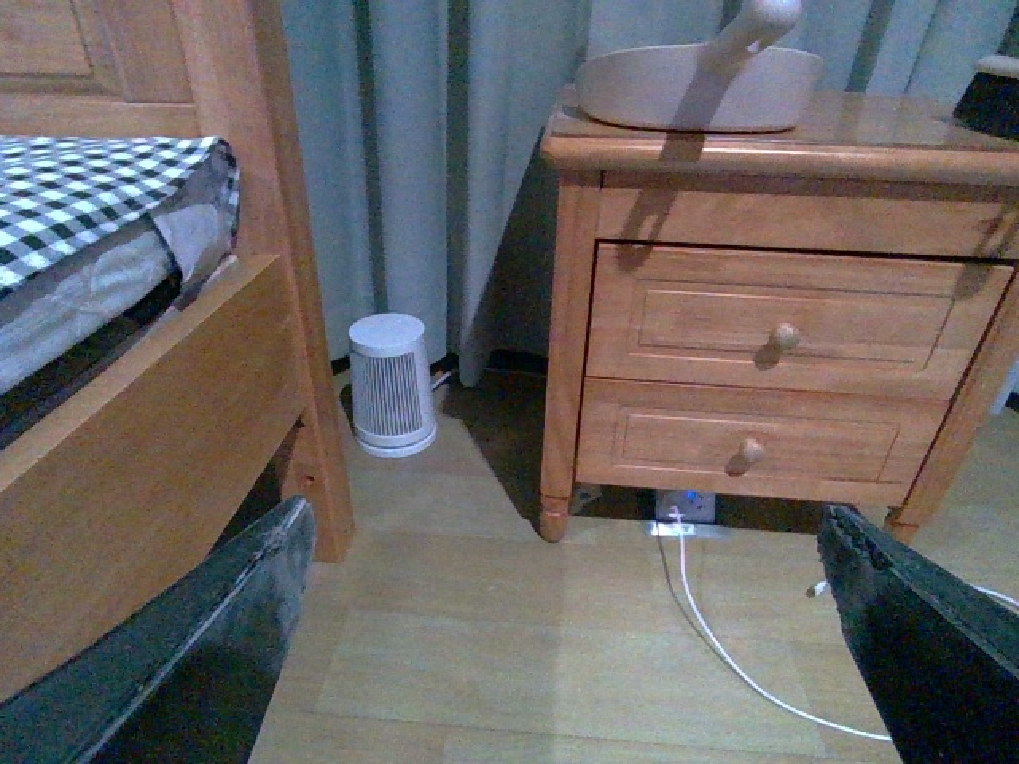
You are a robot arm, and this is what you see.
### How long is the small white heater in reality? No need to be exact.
21 centimeters

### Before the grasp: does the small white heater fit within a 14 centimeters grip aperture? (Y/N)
Y

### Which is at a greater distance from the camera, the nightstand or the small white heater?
the small white heater

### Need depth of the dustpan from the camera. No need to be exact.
53 centimeters

